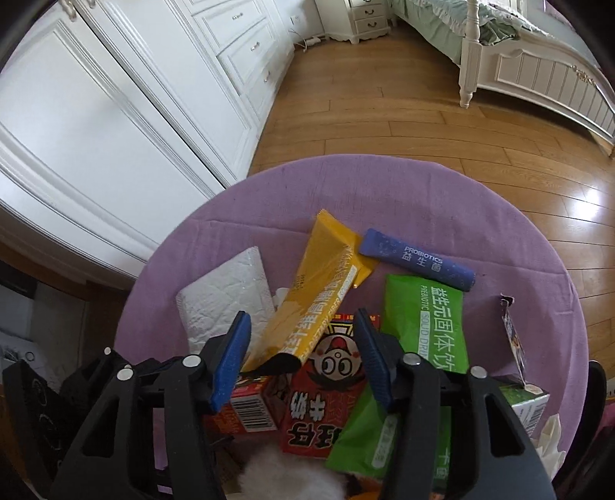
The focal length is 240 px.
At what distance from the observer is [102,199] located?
38.8cm

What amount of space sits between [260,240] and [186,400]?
0.170 meters

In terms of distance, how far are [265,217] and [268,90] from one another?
1.360m

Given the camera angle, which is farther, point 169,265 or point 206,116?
point 206,116

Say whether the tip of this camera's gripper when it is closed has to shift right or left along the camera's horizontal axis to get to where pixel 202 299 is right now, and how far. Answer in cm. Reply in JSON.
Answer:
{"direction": "left", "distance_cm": 9.6}

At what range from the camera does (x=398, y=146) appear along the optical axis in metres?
0.859

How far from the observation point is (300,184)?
0.221m

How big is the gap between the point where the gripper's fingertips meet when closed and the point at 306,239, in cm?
9.0

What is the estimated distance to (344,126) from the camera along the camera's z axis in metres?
0.999

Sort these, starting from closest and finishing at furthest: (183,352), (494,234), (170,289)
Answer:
(494,234), (183,352), (170,289)

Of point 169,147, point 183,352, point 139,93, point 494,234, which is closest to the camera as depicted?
point 494,234

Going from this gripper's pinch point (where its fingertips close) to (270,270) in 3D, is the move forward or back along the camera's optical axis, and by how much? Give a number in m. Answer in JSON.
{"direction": "forward", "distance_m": 0.076}

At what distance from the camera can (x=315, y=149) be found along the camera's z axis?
3.262 ft

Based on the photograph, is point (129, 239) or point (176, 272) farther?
point (129, 239)

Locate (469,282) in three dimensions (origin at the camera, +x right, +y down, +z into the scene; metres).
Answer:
(0.125, 0.018, 0.144)

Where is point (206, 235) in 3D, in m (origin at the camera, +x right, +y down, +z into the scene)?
(-0.103, -0.023, 0.240)

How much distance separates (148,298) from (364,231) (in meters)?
0.254

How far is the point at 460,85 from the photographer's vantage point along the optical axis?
81.3 centimetres

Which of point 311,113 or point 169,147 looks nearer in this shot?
point 169,147

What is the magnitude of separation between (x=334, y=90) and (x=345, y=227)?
137.9cm

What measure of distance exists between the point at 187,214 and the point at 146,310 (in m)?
0.520

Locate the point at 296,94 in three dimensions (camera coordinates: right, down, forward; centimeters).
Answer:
(-3.4, -102.9, 124.7)

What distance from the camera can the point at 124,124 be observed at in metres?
0.408

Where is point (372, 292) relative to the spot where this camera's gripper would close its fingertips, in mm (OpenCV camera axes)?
(51, -10, 42)

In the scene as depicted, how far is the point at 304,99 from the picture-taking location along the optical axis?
47.26 inches

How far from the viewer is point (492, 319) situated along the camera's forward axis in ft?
0.436

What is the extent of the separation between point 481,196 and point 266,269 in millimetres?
204
